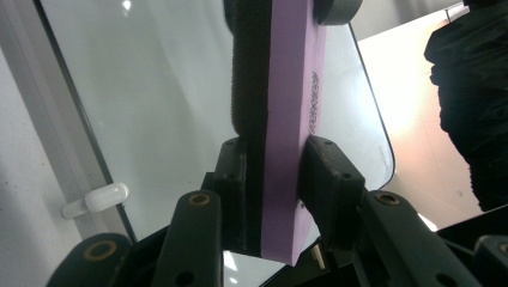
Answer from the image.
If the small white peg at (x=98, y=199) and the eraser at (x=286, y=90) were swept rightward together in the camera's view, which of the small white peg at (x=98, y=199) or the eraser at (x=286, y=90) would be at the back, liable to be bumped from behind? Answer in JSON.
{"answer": "the small white peg"}
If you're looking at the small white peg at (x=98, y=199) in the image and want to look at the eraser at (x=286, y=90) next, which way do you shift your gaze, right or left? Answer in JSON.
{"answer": "right"}
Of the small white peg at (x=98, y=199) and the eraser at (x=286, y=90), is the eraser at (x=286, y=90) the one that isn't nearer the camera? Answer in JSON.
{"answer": "no"}
